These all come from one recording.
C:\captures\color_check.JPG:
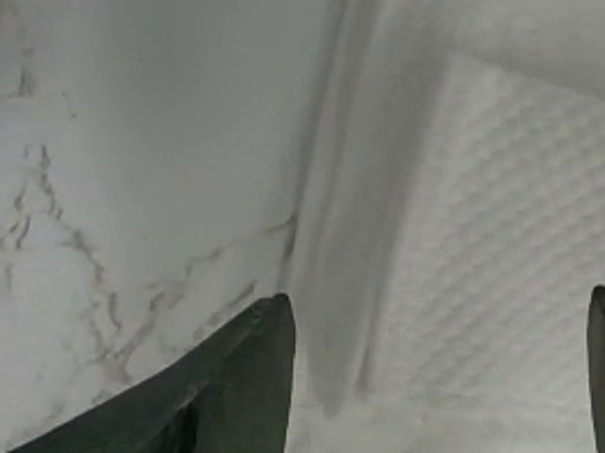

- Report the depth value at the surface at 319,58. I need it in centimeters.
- 19.3 cm
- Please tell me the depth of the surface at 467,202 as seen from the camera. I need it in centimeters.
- 20.6 cm
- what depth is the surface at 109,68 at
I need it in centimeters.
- 18.6 cm
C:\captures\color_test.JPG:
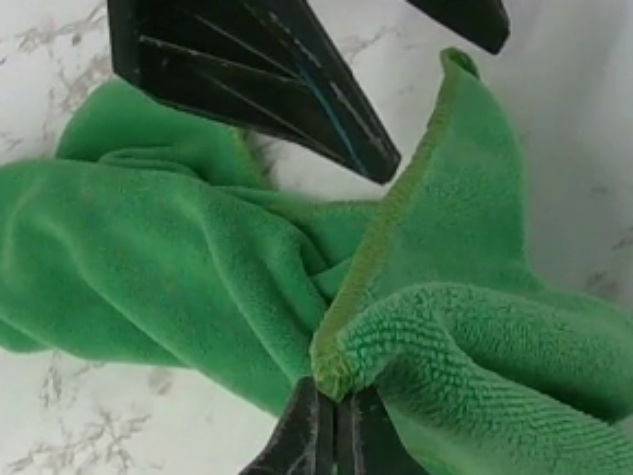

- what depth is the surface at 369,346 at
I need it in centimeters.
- 14.7 cm
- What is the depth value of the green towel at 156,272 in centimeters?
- 35.9 cm
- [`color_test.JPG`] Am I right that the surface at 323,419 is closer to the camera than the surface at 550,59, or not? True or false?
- true
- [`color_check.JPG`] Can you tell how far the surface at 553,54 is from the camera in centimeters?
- 20.1 cm
